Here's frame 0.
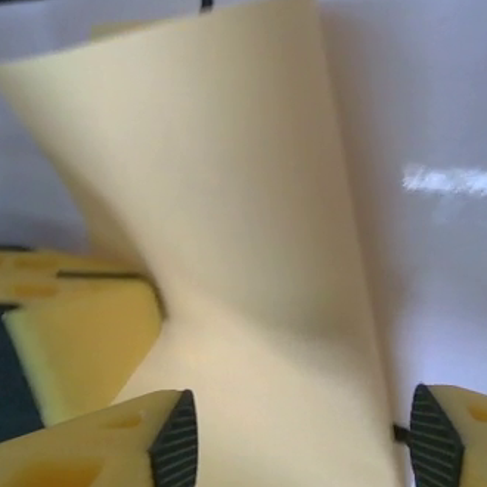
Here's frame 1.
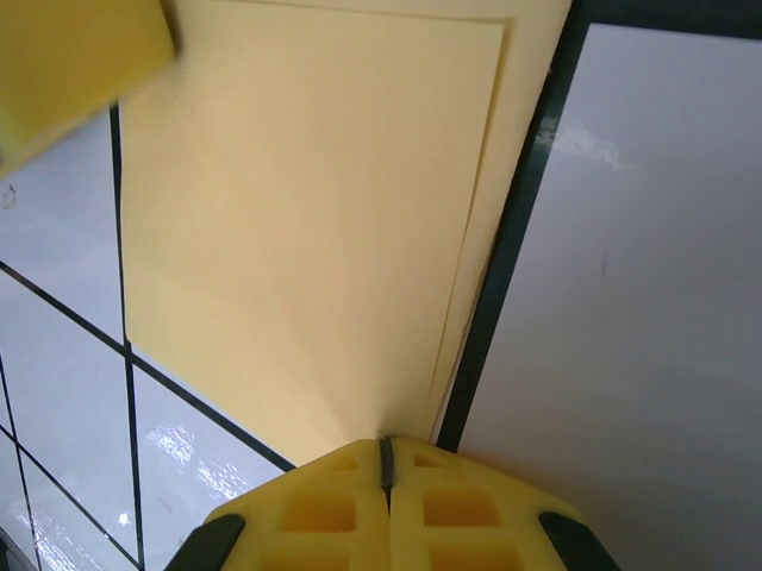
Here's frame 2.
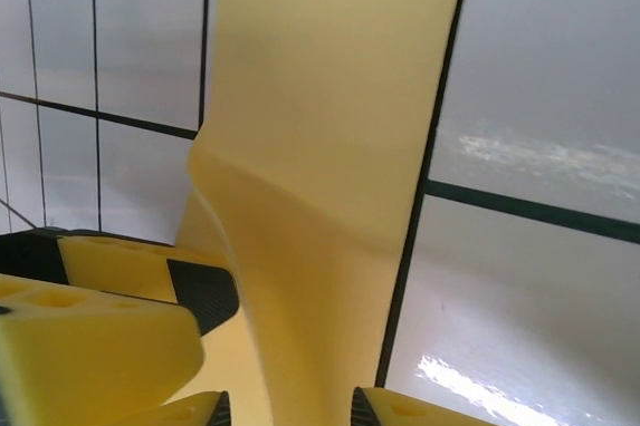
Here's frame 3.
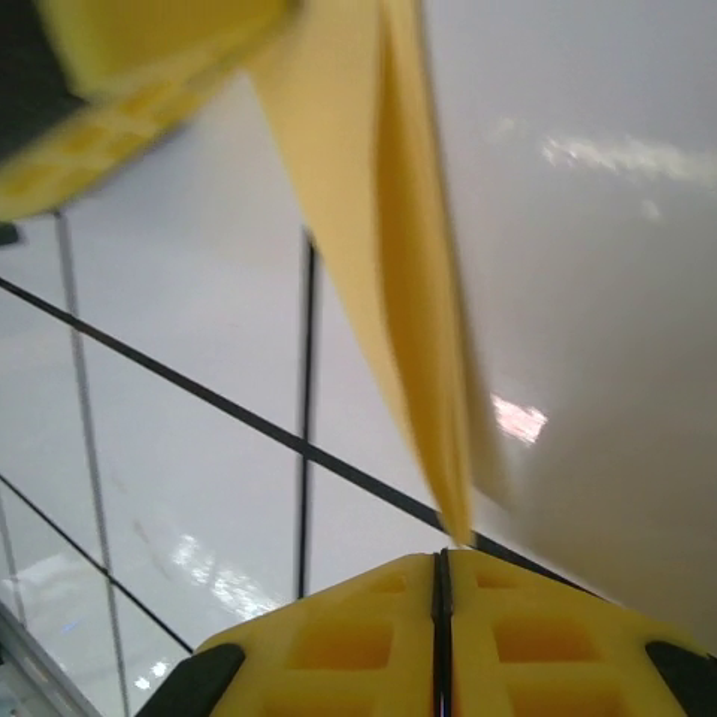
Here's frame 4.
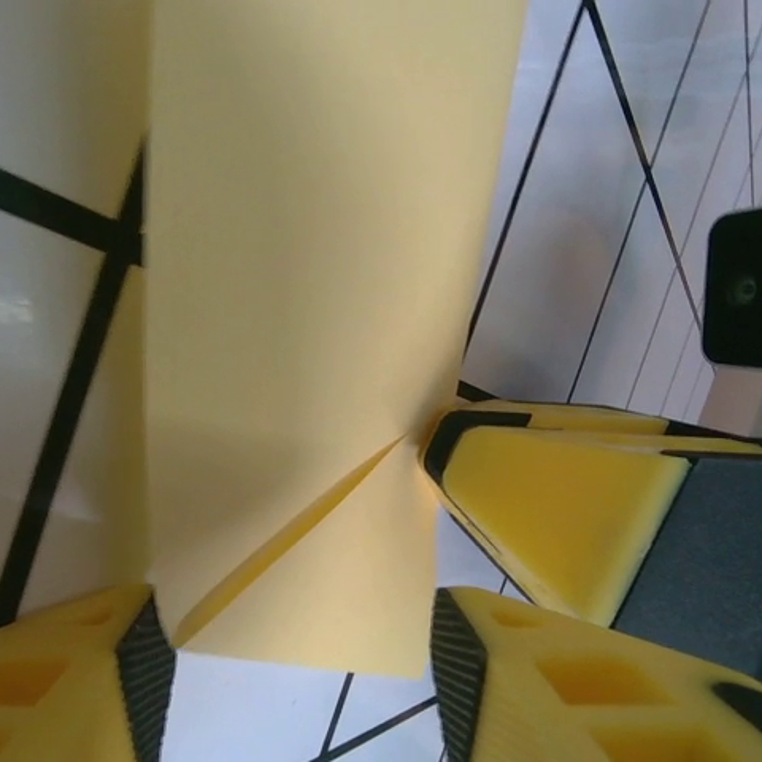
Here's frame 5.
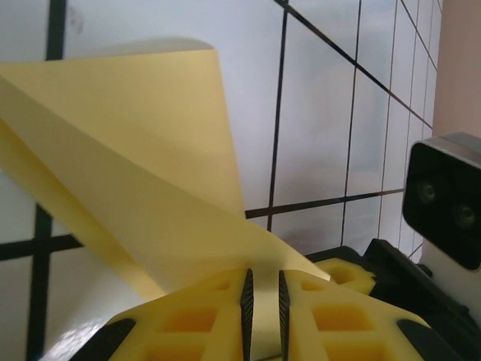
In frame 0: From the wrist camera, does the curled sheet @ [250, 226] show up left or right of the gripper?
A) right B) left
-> B)
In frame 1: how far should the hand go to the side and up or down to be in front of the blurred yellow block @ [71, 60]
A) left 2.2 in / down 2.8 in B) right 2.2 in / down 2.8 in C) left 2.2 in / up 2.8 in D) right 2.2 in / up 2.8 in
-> C)
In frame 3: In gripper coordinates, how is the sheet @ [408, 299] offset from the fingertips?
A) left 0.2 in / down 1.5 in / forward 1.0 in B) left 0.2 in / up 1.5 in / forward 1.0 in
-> B)
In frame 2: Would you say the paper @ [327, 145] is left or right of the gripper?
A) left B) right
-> B)
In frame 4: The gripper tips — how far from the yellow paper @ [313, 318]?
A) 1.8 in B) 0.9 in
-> A)
